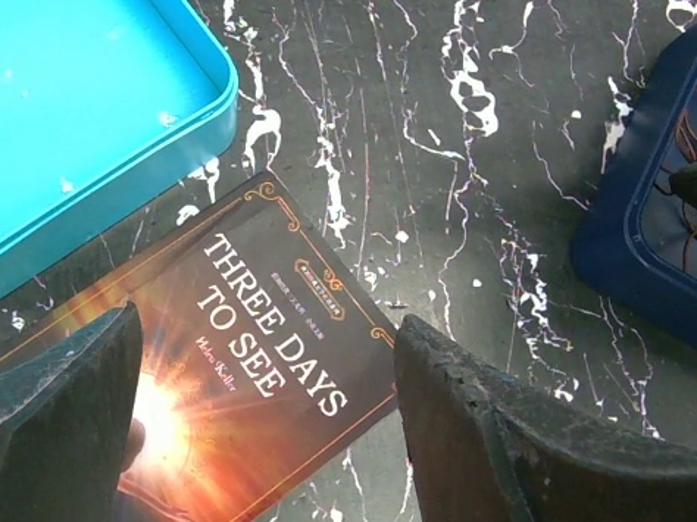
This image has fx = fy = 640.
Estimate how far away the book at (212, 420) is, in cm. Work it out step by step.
Real size ≈ 14.3 cm
Endpoints: (101, 279), (277, 502)
Apparent size = √((277 - 101)² + (502 - 279)²) = 284 px
Distance from the camera = focal length · real size / apparent size = 640 · 14.3 / 284 = 32.2 cm
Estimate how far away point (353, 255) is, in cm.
35.5
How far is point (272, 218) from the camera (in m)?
0.35
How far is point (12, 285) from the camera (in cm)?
33.0
